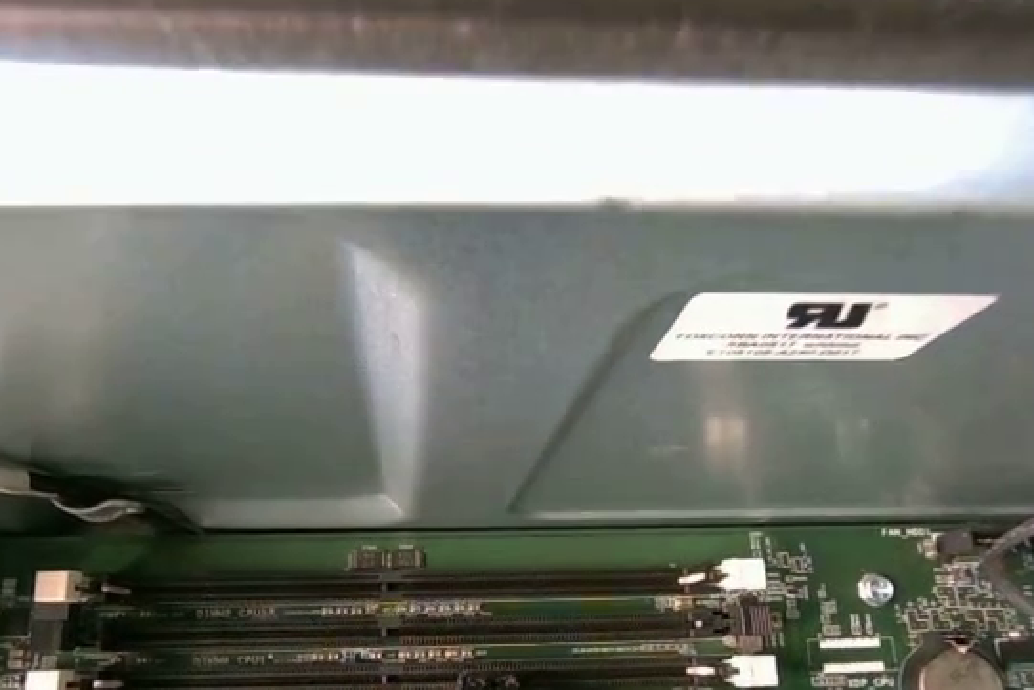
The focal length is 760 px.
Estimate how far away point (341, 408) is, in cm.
10.8
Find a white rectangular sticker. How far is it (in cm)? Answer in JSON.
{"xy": [719, 325], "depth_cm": 7.9}
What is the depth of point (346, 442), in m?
0.125
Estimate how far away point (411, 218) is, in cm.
6.2
